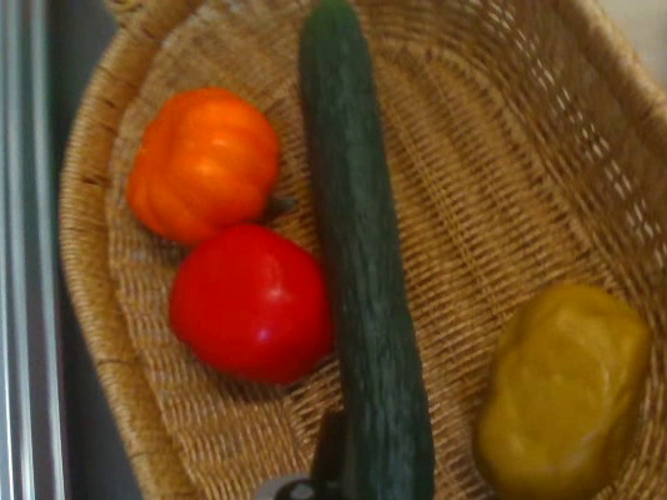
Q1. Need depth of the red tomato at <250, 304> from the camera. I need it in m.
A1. 0.328 m

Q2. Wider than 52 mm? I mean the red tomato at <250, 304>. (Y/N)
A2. Y

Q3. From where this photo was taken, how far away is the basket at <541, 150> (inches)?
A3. 14.0 in

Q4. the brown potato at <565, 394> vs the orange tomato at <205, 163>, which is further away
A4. The orange tomato

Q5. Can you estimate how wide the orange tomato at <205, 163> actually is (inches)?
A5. 2.7 in

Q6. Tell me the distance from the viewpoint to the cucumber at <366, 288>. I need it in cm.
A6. 32.6 cm

